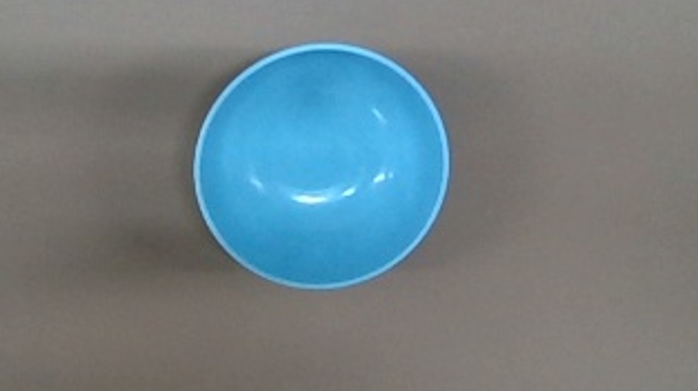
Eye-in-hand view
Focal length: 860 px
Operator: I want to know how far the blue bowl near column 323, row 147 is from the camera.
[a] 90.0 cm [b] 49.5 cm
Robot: [b] 49.5 cm
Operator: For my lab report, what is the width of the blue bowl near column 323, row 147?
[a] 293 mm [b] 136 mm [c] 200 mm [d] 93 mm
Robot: [b] 136 mm
